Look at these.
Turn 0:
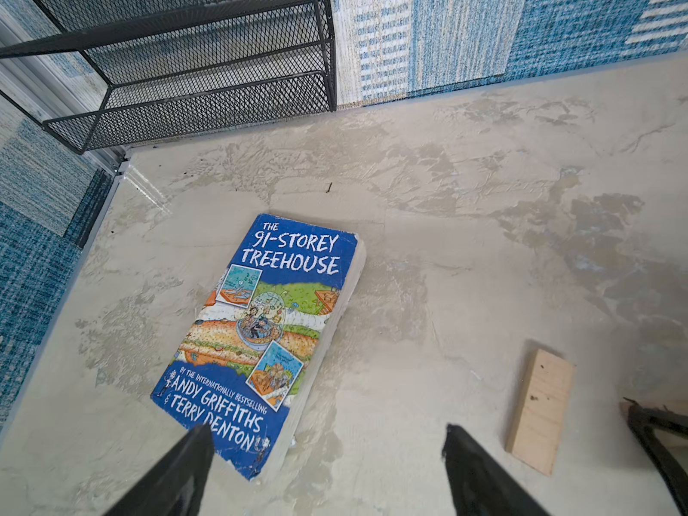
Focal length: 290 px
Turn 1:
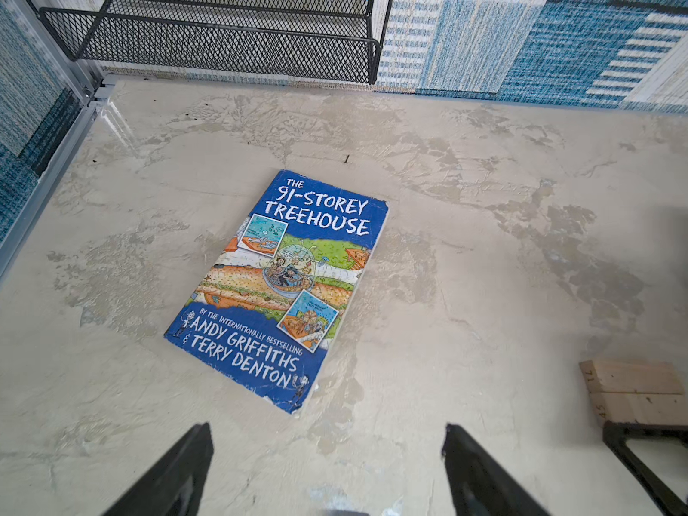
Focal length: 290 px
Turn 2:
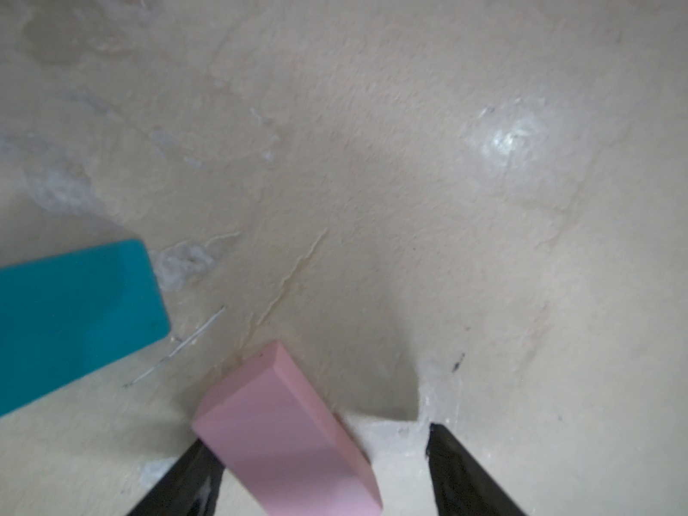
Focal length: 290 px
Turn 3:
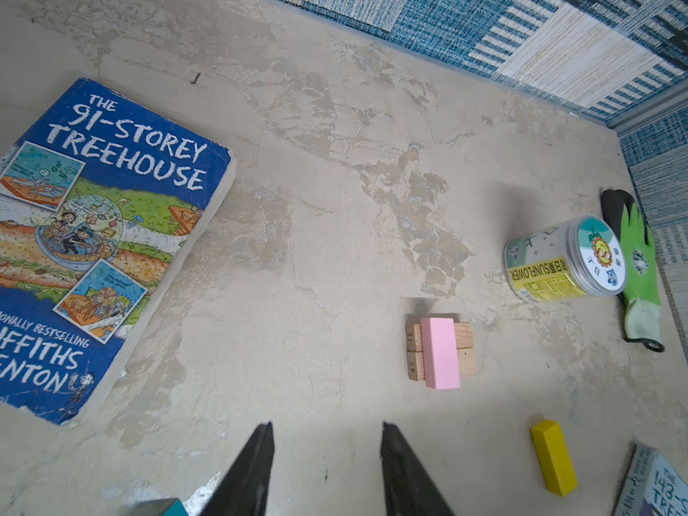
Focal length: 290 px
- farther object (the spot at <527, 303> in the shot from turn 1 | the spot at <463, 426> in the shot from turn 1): The spot at <527, 303> in the shot from turn 1
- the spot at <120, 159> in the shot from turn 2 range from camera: 7.7 cm
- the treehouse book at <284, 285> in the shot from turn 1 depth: 25.6 cm
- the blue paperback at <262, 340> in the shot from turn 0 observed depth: 25.1 cm
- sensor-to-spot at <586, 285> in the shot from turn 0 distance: 26.3 cm
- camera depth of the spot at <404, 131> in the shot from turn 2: 8.8 cm
